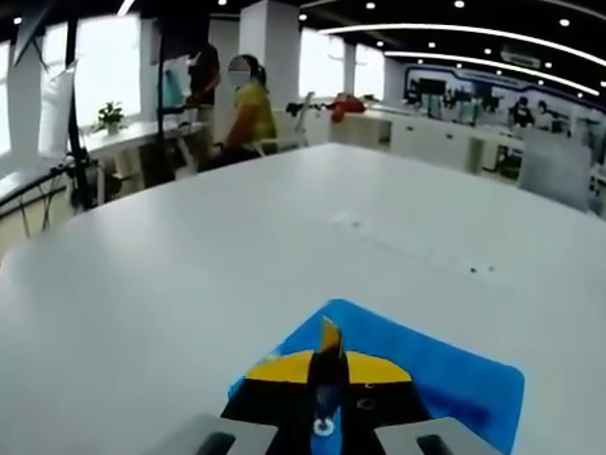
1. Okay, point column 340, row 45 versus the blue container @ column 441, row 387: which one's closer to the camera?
blue container @ column 441, row 387
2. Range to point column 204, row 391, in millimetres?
191
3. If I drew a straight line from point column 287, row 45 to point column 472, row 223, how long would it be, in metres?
4.227
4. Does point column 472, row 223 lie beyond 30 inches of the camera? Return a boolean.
False
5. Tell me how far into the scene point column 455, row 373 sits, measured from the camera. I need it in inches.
6.5
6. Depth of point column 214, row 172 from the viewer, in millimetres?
727
